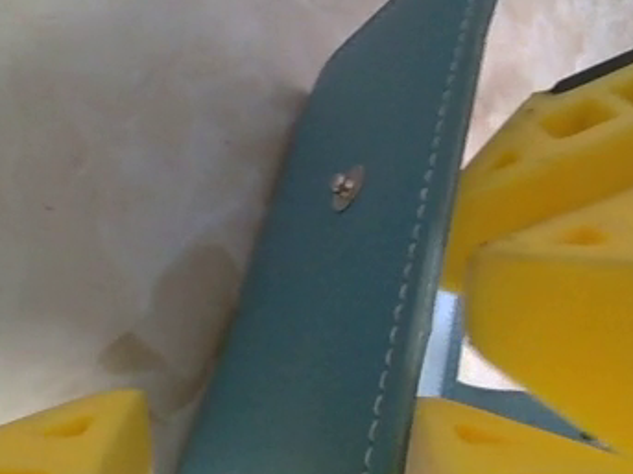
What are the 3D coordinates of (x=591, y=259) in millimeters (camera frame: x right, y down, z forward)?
(31, 2, 83)

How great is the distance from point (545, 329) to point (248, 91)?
101 millimetres

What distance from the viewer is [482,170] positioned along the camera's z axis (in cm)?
11.4

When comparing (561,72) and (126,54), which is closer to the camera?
(126,54)

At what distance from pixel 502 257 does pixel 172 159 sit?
0.265ft

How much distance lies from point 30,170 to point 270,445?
2.42 inches

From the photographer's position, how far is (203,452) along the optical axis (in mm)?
136

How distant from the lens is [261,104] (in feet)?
0.566

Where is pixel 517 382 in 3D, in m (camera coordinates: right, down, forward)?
(0.025, 0.018, 0.095)

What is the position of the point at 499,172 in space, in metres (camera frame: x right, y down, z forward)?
(0.028, -0.010, 0.112)

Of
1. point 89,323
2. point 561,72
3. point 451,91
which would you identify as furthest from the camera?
point 561,72

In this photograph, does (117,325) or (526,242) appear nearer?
(526,242)

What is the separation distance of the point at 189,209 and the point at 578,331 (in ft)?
0.288

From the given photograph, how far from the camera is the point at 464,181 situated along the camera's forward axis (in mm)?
114

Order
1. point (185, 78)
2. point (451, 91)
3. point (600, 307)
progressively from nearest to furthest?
point (600, 307), point (451, 91), point (185, 78)

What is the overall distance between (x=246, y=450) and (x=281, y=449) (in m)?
0.013

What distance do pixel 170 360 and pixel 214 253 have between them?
25mm

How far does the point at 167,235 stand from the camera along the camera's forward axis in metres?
0.147

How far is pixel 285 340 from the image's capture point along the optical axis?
127mm

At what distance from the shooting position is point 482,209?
0.362ft

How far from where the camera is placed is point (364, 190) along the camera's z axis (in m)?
0.123

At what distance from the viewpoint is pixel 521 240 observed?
0.304 feet
